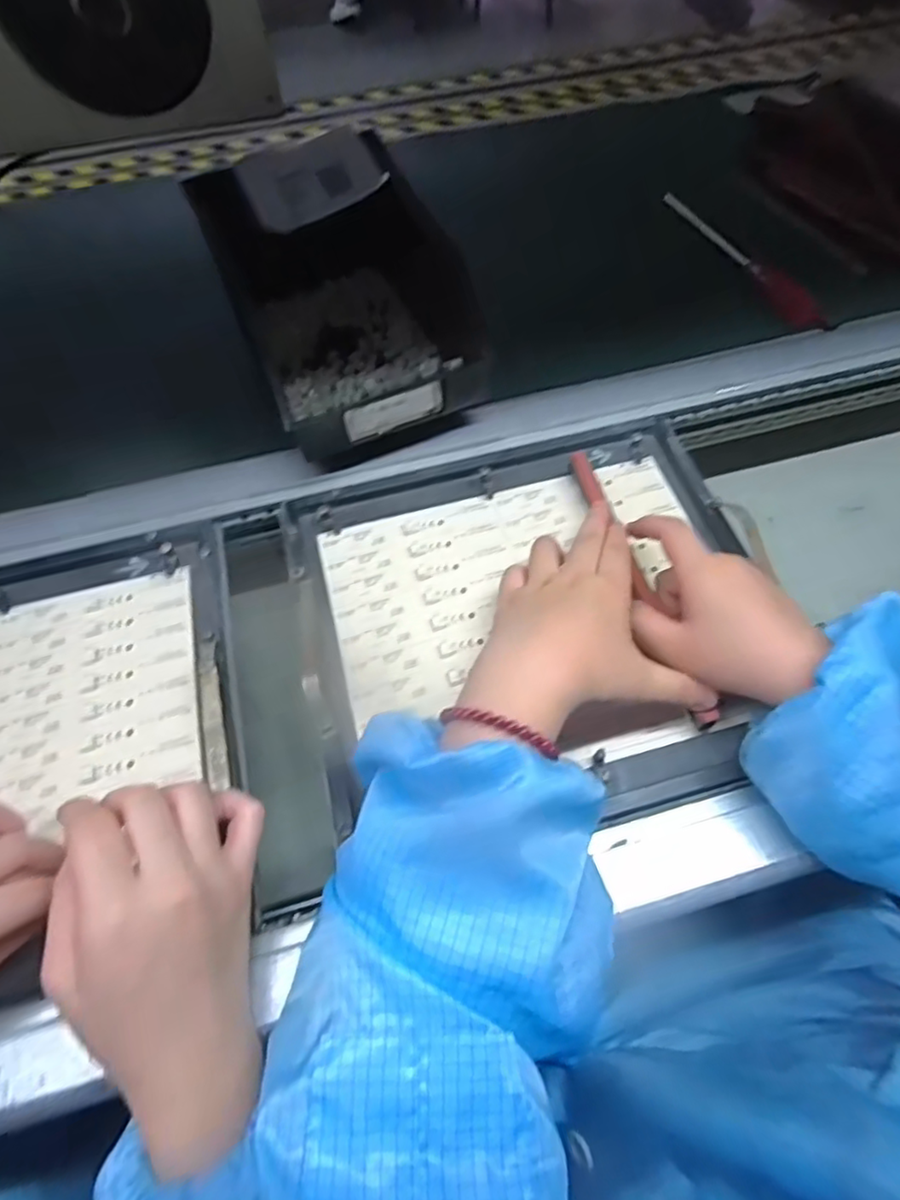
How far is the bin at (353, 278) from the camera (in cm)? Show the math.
Edges: (289, 146), (412, 443)
Physical size ≈ 25.4 cm
Apparent size = √((412 - 289)² + (443 - 146)²) = 321 px
Focal length ≈ 620 px
Depth = focal length × physical size / apparent size = 620 × 25.4 / 321 = 49.1 cm
